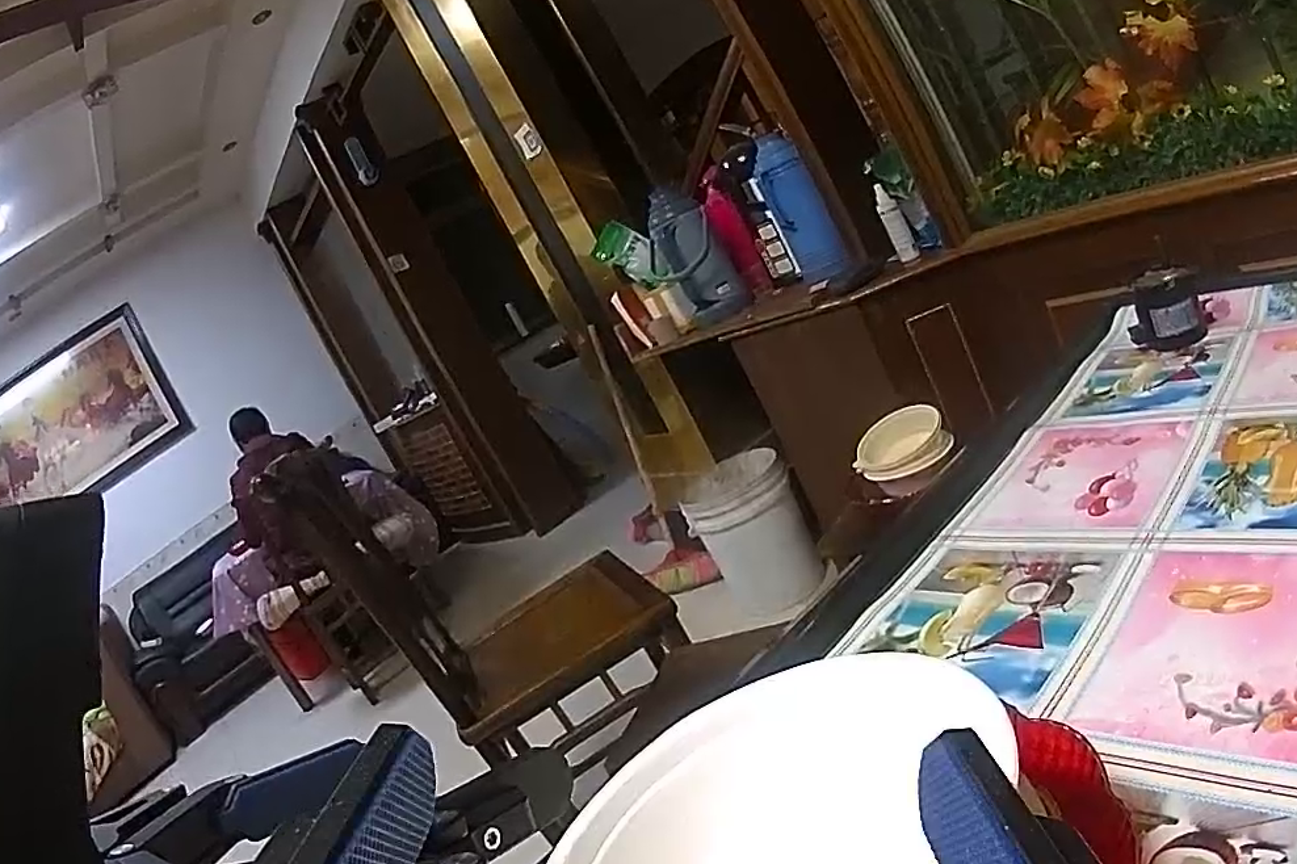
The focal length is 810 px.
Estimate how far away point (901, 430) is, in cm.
121.7
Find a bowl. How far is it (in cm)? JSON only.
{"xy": [906, 432], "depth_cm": 119.7}
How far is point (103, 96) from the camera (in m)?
2.481
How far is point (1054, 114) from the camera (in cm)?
122.5
